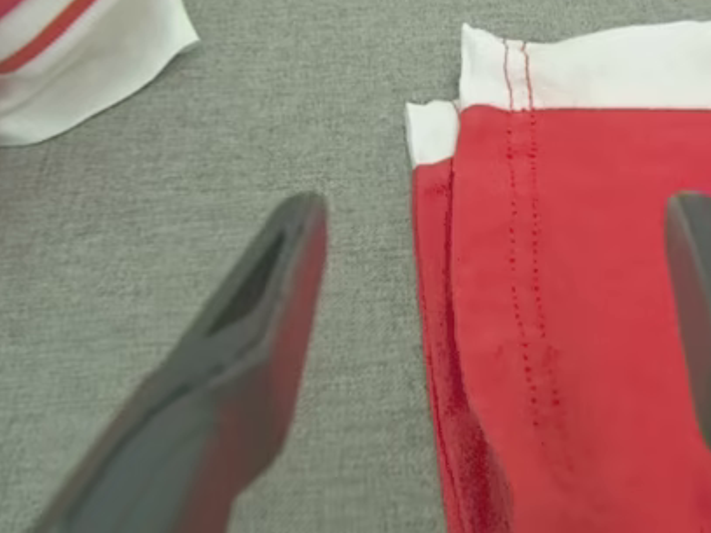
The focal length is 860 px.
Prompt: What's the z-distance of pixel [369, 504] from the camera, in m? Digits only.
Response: 0.158

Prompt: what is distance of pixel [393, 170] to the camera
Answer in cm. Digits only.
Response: 19.4

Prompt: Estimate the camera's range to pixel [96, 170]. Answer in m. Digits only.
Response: 0.205

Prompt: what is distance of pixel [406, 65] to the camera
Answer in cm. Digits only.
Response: 21.4

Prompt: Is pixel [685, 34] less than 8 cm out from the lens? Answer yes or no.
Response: No.

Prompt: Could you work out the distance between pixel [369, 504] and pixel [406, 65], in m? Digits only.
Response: 0.108

